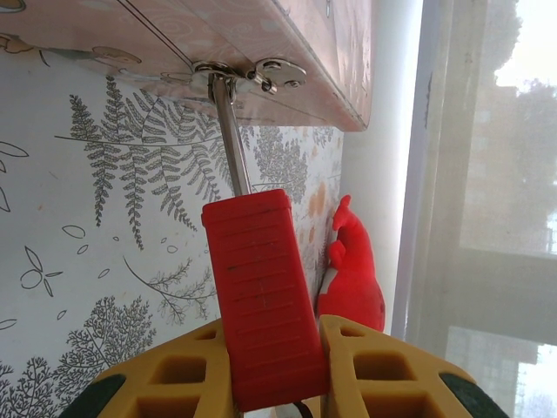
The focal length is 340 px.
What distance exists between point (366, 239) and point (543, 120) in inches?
14.40

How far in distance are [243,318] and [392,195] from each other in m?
0.61

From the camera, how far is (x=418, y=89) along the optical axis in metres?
0.60

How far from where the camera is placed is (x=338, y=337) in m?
0.08

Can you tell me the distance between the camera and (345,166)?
65.7 cm

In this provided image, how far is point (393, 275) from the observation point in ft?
2.16

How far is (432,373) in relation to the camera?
0.06 meters

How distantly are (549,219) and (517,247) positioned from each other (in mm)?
71

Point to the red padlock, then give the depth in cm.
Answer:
[262, 297], 7.4 cm

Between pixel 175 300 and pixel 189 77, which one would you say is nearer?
pixel 189 77

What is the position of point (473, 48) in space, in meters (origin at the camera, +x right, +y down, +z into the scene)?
(0.339, -0.273, 0.576)

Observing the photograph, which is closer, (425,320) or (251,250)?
(251,250)

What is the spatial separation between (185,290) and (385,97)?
21.68 inches

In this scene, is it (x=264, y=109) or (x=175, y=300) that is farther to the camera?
(x=175, y=300)

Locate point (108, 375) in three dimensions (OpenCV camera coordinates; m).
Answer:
(-0.031, 0.031, 0.064)

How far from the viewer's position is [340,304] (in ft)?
1.56

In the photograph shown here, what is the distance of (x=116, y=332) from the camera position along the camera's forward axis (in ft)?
0.49

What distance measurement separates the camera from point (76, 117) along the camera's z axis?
123 mm
